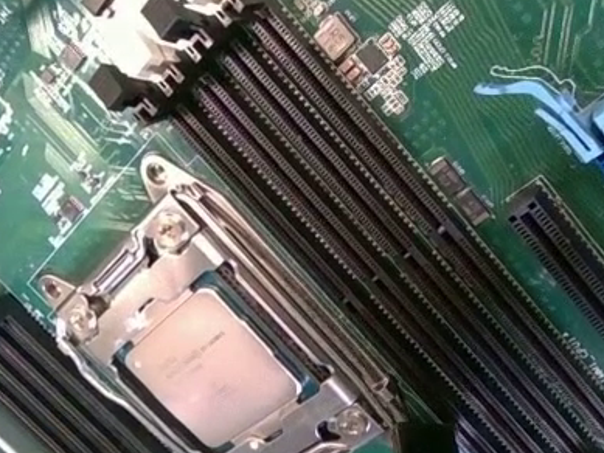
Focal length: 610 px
Which object lies further away from the lens, point <31, 255> or point <359, 346>?
Point <31, 255>
Please estimate how far point <90, 140> lies from the flat silver cpu near <213, 368>. A rough figure will do.
67 mm
Can you tell how far point <90, 140> is from the camera? A rough figure will do.
165 mm
What's the distance to point <300, 267> from the camera position? A rough figure will do.
155 mm
Determine the distance from point <317, 89> to point <31, 255>. A rough figure will do.
106 mm
